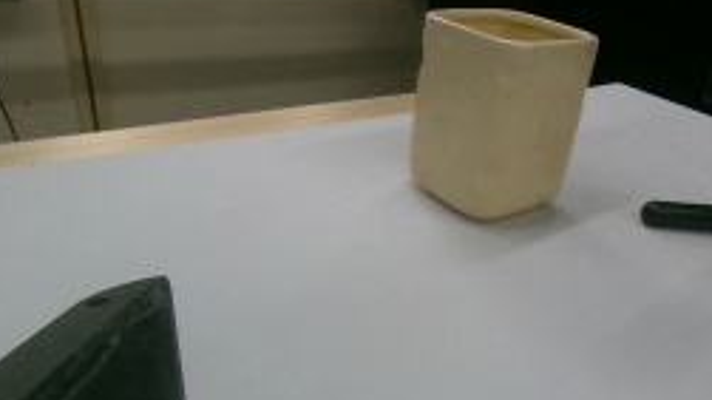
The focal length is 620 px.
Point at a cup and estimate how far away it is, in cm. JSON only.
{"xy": [506, 60], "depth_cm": 32.0}
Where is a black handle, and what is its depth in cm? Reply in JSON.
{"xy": [665, 214], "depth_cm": 39.1}
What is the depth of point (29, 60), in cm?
127.8
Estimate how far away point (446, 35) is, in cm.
34.0
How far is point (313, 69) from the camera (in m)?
1.707
